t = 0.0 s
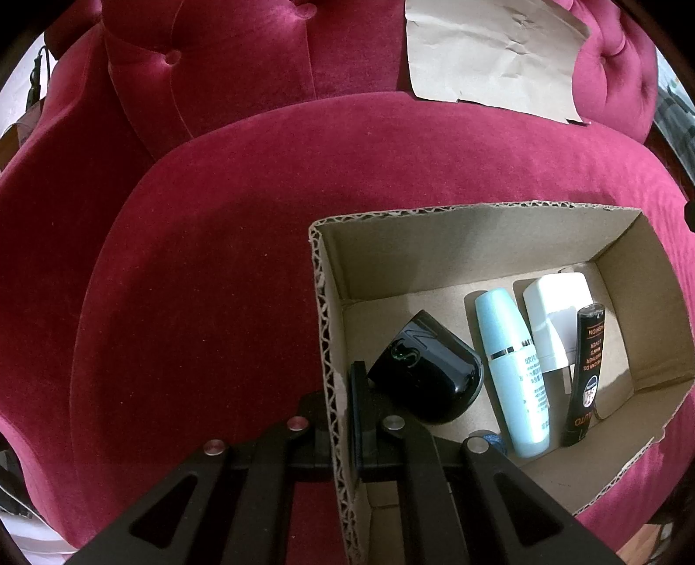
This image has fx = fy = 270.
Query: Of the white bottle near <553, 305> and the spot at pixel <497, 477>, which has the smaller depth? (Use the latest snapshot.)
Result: The spot at pixel <497, 477>
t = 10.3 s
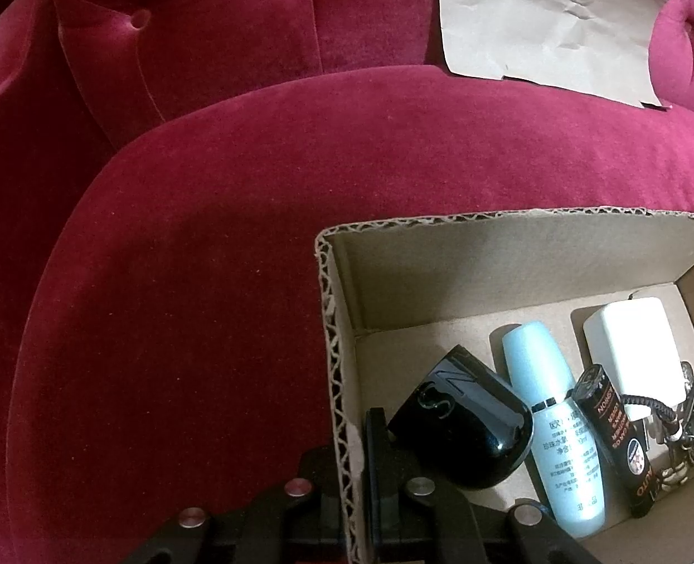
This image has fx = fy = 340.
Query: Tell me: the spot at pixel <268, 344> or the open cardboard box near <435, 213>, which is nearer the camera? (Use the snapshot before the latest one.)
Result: The open cardboard box near <435, 213>
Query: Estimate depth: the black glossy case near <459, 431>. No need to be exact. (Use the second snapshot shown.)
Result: Roughly 9 centimeters
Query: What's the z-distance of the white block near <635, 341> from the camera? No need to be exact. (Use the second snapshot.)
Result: Roughly 10 centimeters
